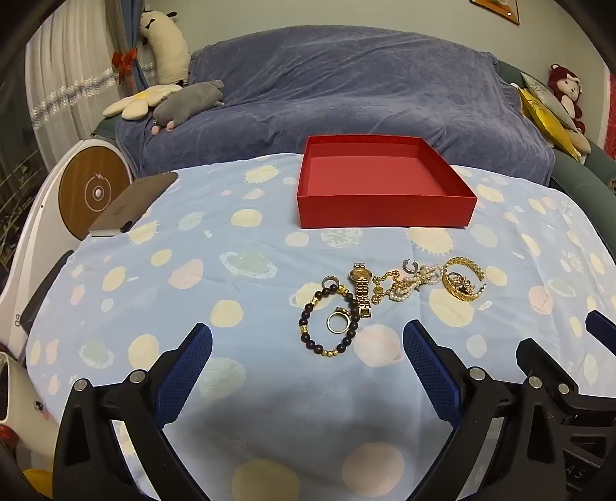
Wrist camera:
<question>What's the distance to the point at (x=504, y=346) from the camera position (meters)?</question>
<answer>0.168 meters</answer>
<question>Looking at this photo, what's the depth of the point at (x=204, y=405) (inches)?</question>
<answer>6.3 inches</answer>
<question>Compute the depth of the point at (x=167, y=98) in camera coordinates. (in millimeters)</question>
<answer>846 millimeters</answer>
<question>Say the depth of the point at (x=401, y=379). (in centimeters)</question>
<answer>16.8 centimeters</answer>
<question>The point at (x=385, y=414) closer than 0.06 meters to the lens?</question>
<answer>no</answer>
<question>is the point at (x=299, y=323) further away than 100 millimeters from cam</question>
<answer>yes</answer>
